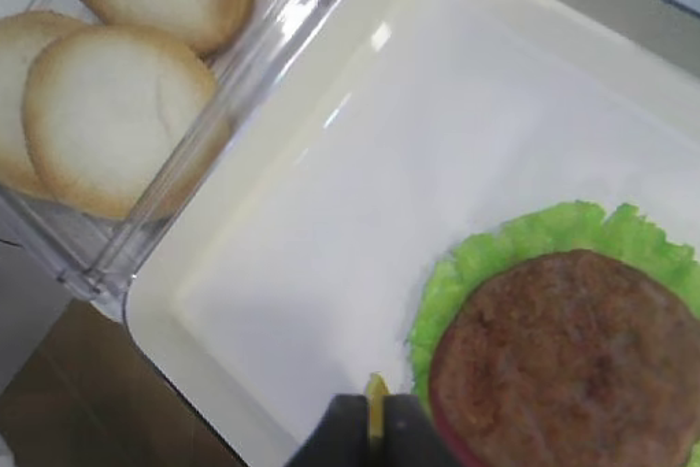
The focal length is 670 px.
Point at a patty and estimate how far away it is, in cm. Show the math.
Pixel: (576, 380)
Edges: (458, 316), (690, 451)
Span in the image = √((690 - 458)² + (451 - 316)²) = 268 px
Real span ≈ 8.8 cm
Depth = focal length · real span / span in the image = 670 · 8.8 / 268 = 22.0 cm
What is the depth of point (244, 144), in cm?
32.3
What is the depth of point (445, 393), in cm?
24.5
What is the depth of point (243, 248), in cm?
33.5
